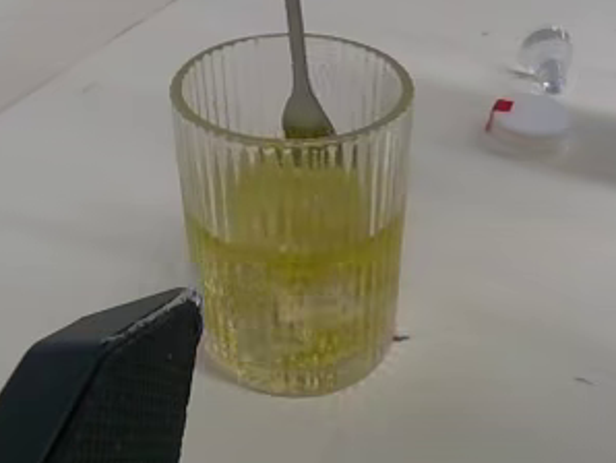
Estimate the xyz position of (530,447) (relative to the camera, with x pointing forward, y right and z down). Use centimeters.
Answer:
(24.3, 6.7, 6.5)

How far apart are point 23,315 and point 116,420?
234mm

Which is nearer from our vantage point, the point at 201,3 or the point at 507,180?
the point at 507,180

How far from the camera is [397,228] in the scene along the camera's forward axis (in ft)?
0.817

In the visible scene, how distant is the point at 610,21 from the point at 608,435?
1.099 feet

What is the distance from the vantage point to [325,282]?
0.238 metres

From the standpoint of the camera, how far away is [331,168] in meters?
0.217

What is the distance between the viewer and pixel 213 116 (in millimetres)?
257

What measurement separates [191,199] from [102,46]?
0.841 ft

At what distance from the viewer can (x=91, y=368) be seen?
0.074 meters

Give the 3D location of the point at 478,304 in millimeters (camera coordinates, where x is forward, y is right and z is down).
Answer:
(296, 62, 27)

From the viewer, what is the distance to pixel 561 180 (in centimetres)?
35.9

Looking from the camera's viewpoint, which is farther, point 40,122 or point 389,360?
point 40,122

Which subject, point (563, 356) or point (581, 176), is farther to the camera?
point (581, 176)

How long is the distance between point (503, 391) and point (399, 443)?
4.0 centimetres

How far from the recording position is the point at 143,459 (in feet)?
0.270

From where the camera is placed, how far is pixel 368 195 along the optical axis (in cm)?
22.7

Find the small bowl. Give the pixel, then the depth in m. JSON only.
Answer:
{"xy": [296, 282], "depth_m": 0.238}
